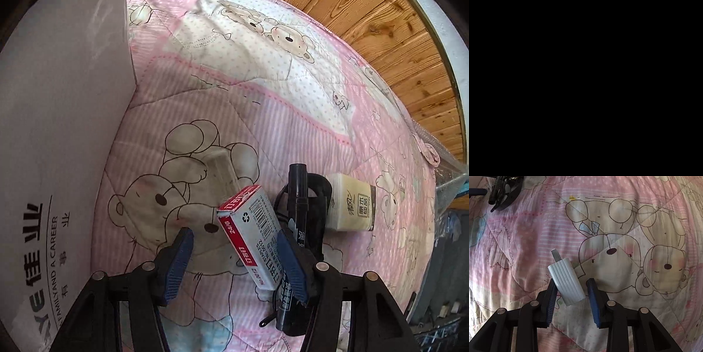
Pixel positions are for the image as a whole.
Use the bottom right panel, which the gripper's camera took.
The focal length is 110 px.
What's the grasp width for the white charger located at column 566, row 282?

Something like 22 millimeters.

Let me know the depth of the white charger located at column 566, row 282.

Approximately 107 millimeters.

